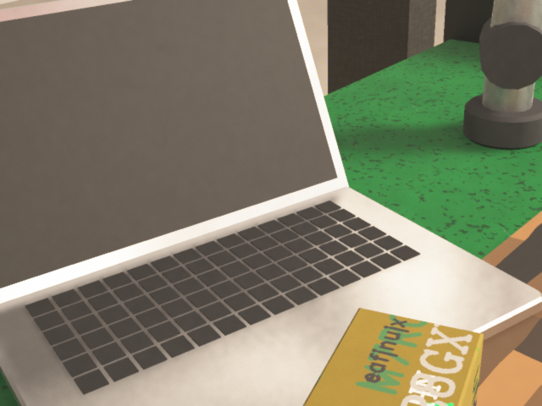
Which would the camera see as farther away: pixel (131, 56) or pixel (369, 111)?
pixel (369, 111)
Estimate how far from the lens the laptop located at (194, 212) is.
approx. 0.603 m
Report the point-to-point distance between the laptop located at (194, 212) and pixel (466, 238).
approx. 0.219 m
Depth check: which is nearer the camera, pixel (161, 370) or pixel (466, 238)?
pixel (161, 370)
